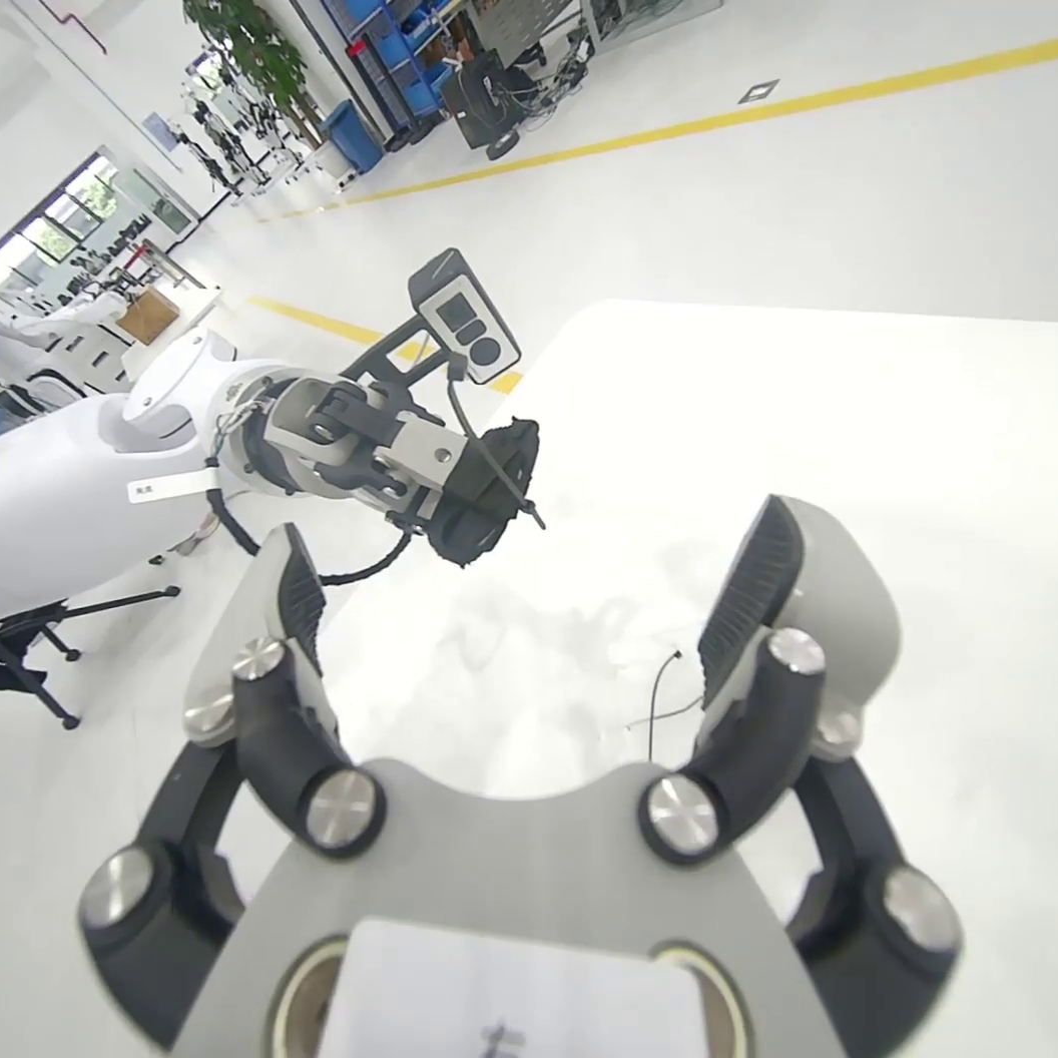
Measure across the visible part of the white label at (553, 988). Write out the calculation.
True size ≈ 3.7 cm
Edges: (337, 988), (698, 988)
Size in the image = 698 - 337 = 361 px
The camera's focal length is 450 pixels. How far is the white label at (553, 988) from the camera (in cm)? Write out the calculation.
Distance = focal length × true size / size in the image = 450 × 3.7 / 361 = 4.6 cm
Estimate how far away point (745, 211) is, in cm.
157.7
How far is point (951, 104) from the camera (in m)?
1.353
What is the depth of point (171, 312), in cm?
232.2
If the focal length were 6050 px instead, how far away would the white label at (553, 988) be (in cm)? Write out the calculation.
Distance = focal length × true size / size in the image = 6050 × 3.7 / 361 = 62.0 cm
